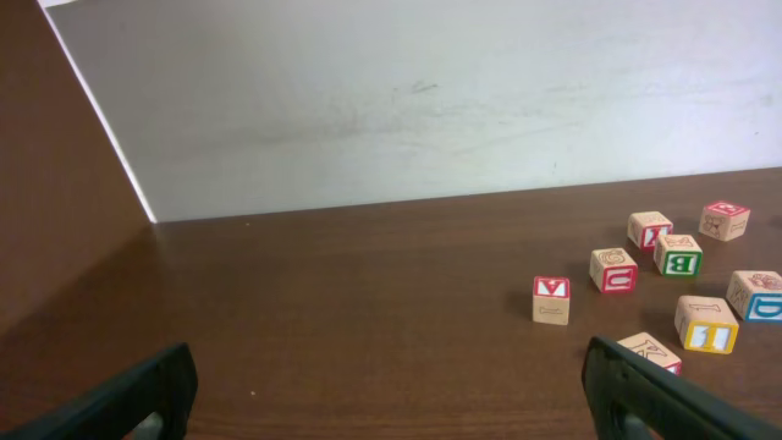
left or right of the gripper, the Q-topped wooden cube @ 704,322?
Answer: right
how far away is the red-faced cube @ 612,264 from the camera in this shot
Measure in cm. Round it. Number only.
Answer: 37
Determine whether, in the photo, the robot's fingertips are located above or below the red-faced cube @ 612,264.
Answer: below
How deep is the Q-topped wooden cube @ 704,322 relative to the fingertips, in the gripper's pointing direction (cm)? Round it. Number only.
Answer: 16
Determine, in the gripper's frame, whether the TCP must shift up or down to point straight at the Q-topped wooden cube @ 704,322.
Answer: down
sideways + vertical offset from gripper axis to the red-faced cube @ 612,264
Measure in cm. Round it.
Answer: right: 21, down: 13
